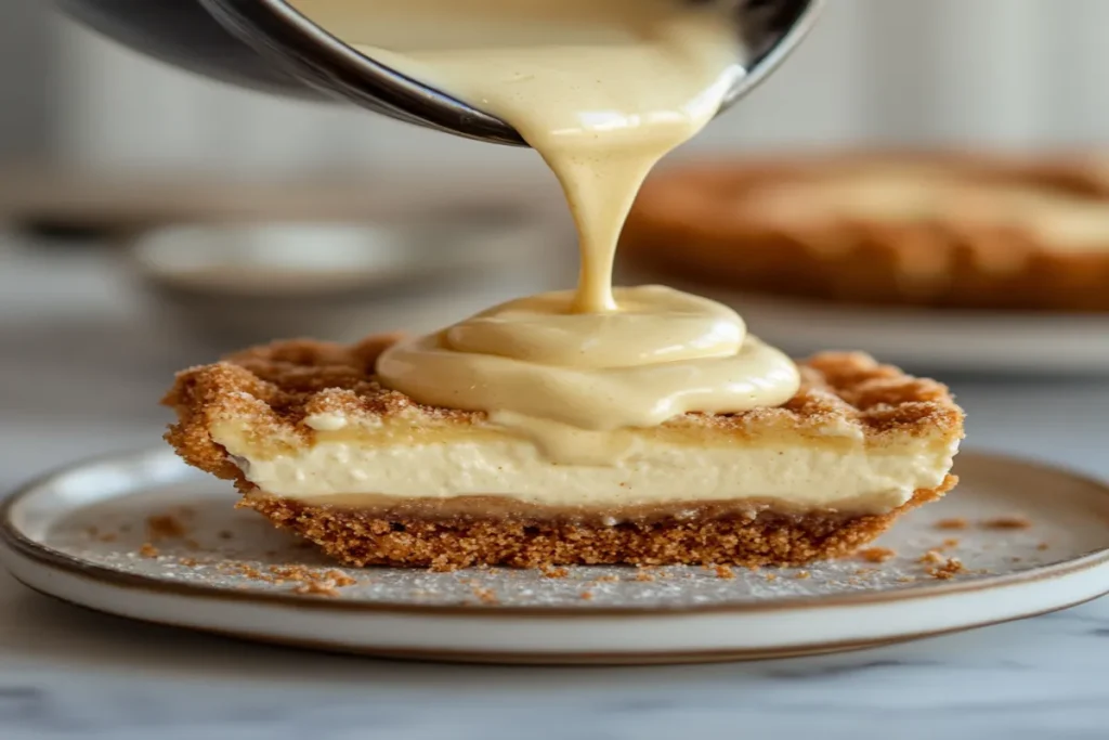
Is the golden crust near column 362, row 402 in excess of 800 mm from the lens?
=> No.
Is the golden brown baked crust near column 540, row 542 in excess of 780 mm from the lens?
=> No.
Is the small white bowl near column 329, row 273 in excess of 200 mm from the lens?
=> Yes.
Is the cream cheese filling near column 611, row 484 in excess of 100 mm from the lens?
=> Yes.
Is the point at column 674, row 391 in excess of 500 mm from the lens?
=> No.
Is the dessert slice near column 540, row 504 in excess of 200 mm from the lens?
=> Yes.
